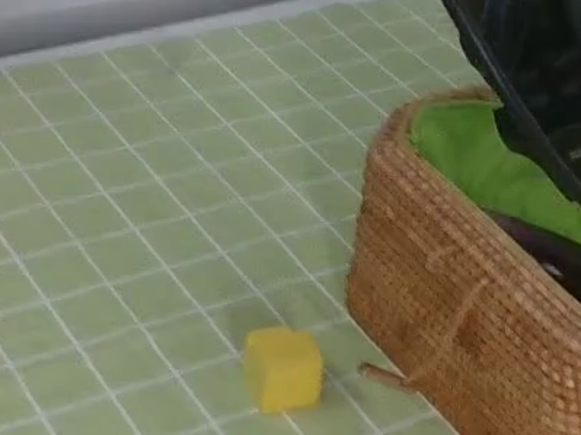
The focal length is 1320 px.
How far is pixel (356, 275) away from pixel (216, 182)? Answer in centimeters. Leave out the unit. 18.2
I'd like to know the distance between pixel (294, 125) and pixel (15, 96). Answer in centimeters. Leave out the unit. 21.1
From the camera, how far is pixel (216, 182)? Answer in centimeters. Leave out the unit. 94.4
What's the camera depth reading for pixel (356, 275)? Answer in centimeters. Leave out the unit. 79.8
